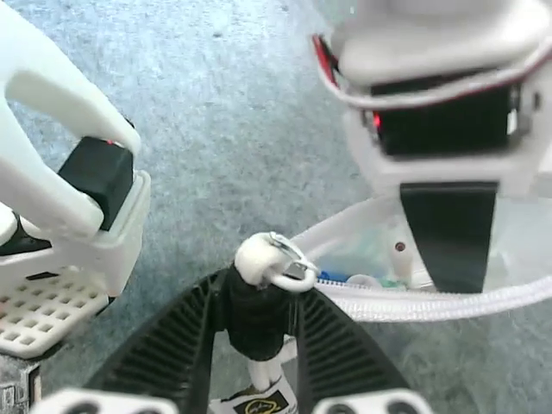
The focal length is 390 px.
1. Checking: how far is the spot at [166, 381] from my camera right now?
The depth is 0.082 metres.
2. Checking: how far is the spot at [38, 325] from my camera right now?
The depth is 0.249 metres.
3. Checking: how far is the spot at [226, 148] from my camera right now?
The depth is 0.402 metres.
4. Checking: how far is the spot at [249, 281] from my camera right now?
The depth is 0.115 metres.
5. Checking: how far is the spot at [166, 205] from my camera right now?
The depth is 0.343 metres.
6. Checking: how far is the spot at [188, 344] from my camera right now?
The depth is 0.094 metres.
